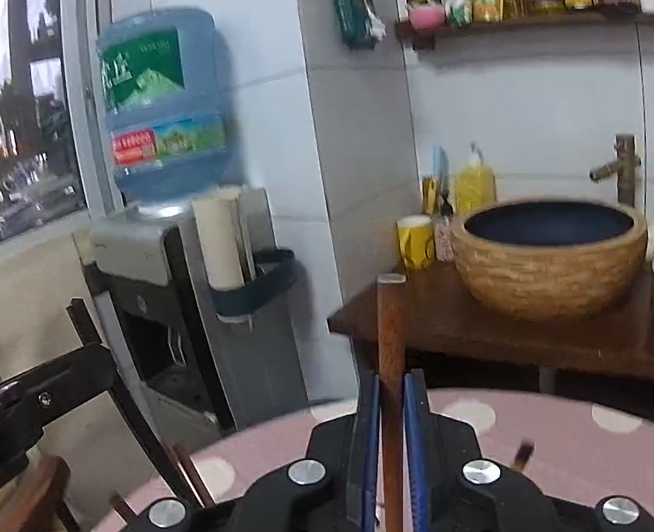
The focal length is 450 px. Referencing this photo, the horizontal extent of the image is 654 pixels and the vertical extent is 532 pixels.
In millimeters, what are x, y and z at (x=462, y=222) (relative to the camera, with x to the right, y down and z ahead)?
(264, -87, 856)

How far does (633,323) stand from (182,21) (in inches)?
39.41

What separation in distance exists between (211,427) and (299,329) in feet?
1.036

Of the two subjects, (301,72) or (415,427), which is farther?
(301,72)

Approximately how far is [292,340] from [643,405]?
2.590 feet

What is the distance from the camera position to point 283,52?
32.56 inches

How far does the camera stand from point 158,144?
31.90 inches

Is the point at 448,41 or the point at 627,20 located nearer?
the point at 627,20

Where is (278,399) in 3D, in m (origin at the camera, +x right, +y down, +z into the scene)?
(-0.124, 0.321, 1.069)

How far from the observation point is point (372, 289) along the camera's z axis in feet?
3.306

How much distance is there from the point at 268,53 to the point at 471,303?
0.647m

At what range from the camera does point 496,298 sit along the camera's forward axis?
73.6 cm

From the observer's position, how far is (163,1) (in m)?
0.985

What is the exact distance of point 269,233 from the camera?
100.6cm

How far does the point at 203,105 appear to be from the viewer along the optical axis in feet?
2.781

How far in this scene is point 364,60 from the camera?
0.953 m

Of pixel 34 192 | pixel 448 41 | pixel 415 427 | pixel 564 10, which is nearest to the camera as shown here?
pixel 415 427
